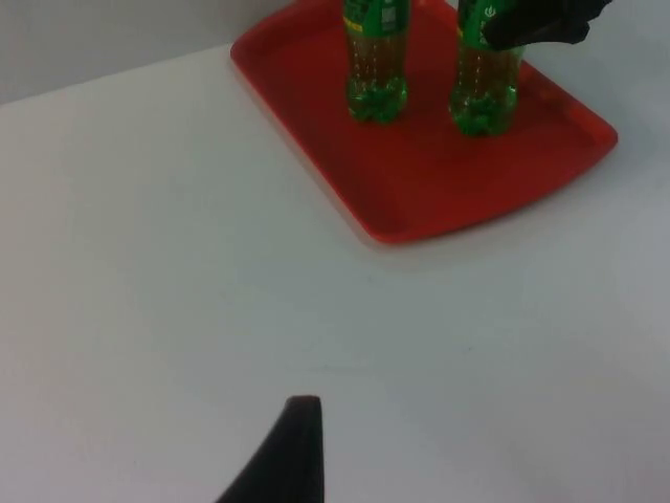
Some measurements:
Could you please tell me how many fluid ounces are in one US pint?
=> 16 fluid ounces
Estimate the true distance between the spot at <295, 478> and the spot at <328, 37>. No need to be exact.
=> From the spot at <295, 478> to the spot at <328, 37> it is 28 in.
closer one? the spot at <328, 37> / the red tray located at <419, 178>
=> The nearer to the camera, of the spot at <328, 37> and the red tray located at <419, 178>, is the red tray located at <419, 178>.
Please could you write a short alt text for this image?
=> Two green bottles stand on a red tray on a white surface, with dark gripper fingers at the edges.
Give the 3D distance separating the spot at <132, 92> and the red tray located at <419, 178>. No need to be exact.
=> Between the spot at <132, 92> and the red tray located at <419, 178>, the distance is 13 in.
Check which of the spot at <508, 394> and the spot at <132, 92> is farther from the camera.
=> Ranking the spot at <508, 394> and the spot at <132, 92> by depth, the farther comes out as the spot at <132, 92>.
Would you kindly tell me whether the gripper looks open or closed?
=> Open
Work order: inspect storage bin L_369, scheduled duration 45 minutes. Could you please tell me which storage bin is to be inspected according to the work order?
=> L_369
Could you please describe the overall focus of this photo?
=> Slightly soft
